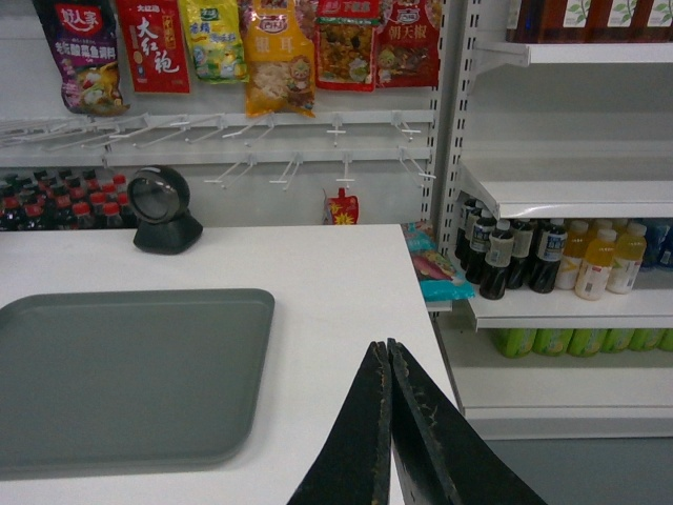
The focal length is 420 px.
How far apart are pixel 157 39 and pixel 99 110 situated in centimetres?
23.0

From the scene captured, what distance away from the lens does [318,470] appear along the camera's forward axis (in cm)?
6.4

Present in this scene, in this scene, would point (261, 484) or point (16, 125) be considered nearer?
point (261, 484)

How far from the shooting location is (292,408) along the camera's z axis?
404mm

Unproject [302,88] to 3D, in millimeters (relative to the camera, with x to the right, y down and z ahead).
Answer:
(-101, -408, 1000)

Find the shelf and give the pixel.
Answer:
[573, 194]

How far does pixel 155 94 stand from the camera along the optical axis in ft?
3.424

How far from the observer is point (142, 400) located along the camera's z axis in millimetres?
412

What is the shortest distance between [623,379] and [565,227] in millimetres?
506

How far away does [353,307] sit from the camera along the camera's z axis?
548 millimetres

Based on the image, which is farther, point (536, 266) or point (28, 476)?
point (536, 266)

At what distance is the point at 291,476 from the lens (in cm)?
34.5

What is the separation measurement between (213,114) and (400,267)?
715 millimetres

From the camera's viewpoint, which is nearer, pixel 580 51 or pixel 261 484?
pixel 261 484

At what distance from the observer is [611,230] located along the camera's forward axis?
1.003m

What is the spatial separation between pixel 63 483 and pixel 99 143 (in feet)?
3.256

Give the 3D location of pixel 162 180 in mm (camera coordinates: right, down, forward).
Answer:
(-273, -120, 629)

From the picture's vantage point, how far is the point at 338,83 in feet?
3.351
